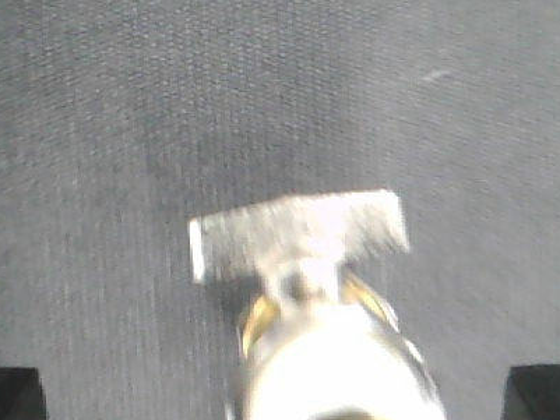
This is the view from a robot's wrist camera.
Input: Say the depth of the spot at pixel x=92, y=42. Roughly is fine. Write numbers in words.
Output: One hundred seventy-nine millimetres.
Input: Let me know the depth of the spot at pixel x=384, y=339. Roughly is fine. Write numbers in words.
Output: One hundred nineteen millimetres.
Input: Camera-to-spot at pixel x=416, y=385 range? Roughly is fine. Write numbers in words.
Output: One hundred seventeen millimetres.
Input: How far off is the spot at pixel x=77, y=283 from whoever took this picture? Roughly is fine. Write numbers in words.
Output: One hundred eighty-eight millimetres.
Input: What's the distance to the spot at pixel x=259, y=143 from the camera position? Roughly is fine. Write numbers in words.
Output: One hundred eighty-four millimetres.
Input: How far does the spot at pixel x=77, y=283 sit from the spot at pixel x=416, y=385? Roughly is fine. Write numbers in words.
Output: One hundred six millimetres.
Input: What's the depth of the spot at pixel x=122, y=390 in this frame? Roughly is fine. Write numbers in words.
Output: One hundred ninety-one millimetres.
